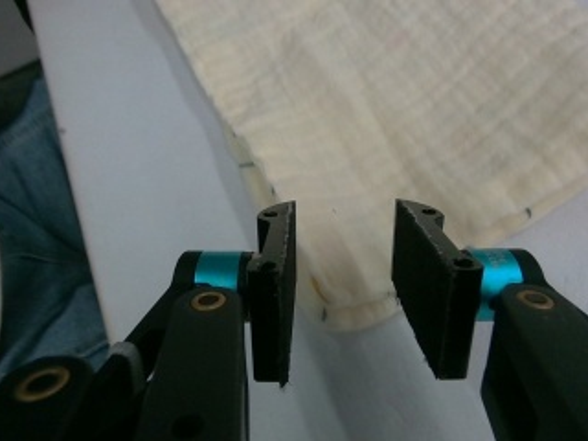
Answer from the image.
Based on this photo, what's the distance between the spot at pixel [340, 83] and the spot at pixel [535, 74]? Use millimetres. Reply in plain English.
~73 millimetres
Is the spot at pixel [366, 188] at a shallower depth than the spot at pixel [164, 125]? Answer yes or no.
Yes
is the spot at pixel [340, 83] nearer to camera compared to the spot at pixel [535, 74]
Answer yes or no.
No
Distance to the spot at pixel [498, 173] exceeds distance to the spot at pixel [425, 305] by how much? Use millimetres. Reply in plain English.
The spot at pixel [498, 173] sits 44 millimetres further back.
